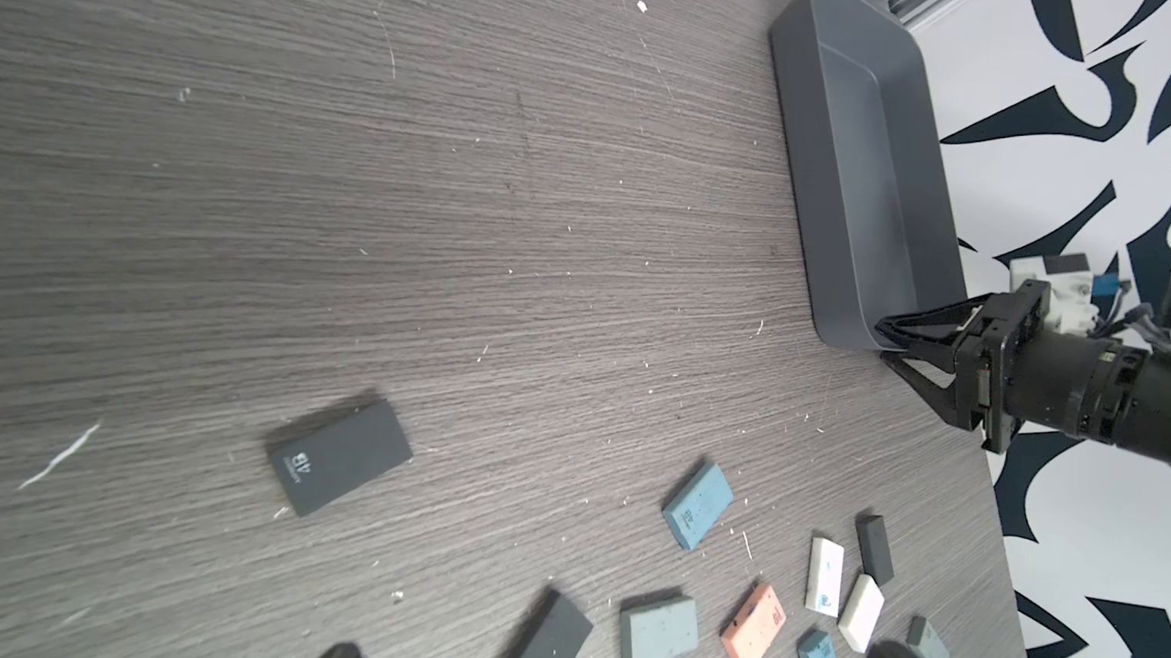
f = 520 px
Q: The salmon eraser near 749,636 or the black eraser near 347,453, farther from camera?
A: The salmon eraser
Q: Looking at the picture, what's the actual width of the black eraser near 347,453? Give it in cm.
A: 2.5cm
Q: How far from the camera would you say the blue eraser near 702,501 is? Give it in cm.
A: 29.8cm
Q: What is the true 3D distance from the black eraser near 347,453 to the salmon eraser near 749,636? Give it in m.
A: 0.242m
